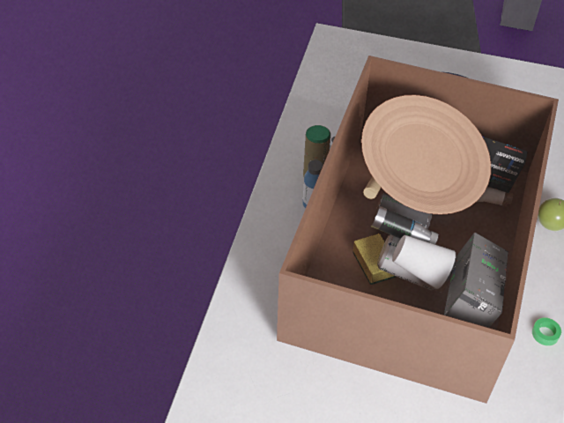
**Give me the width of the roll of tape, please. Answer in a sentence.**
The real width of the roll of tape is roughly 0.05 m.

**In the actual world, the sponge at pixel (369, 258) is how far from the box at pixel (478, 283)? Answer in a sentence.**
Measured point to point, the sponge at pixel (369, 258) and the box at pixel (478, 283) are 0.27 m apart.

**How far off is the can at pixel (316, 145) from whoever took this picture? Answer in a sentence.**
The image puts the can at pixel (316, 145) at a depth of 1.79 m.

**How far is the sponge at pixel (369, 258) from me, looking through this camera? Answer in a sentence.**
From the viewpoint of this photo, the sponge at pixel (369, 258) is 1.70 m away.

